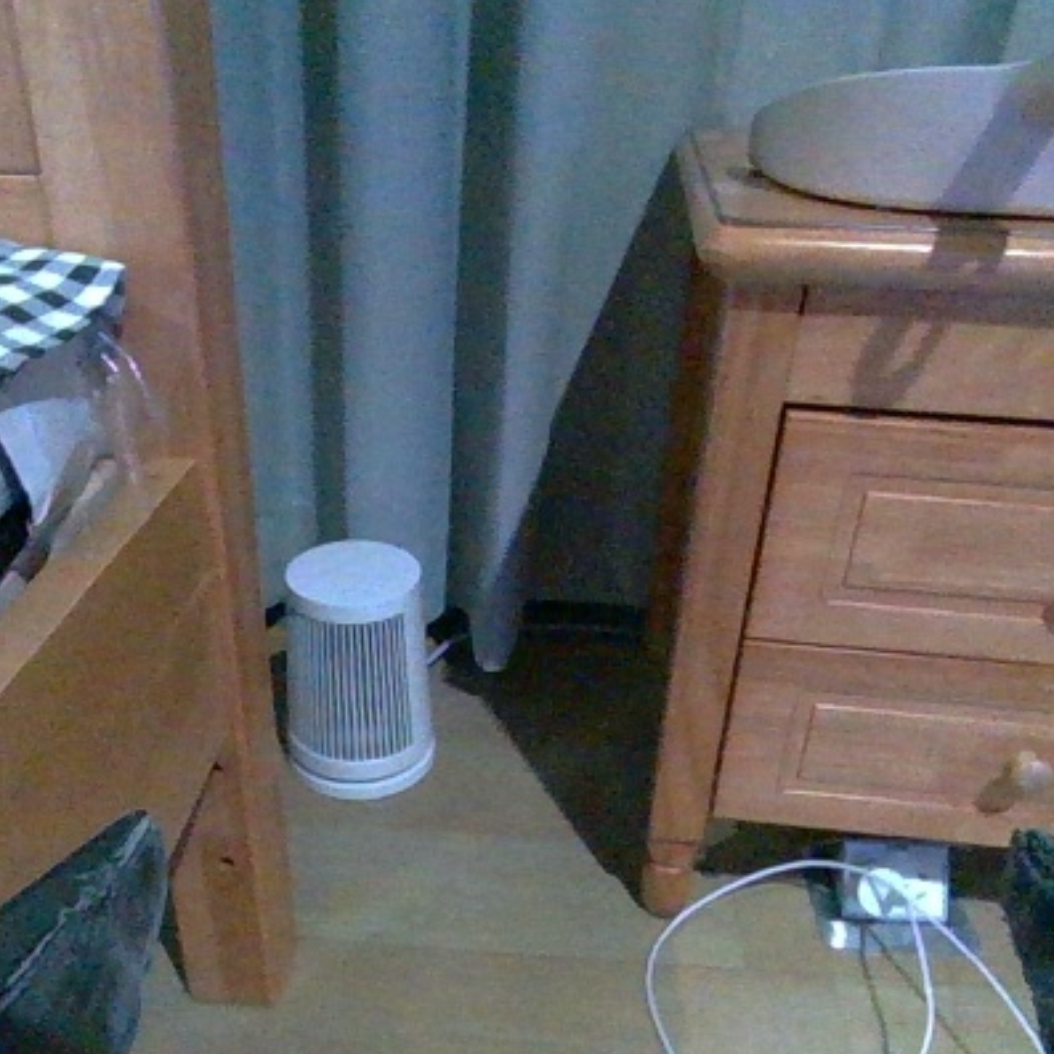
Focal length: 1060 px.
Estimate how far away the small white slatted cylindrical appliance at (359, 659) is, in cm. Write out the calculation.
Actual span ≈ 21.8 cm
Edges: (359, 540), (359, 797)
Span in pixels = 797 − 540 = 257 px
Depth = focal length × actual span / span in pixels = 1060 × 21.8 / 257 = 89.9 cm
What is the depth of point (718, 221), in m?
0.530
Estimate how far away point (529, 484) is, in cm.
92.8
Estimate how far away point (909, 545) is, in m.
0.588
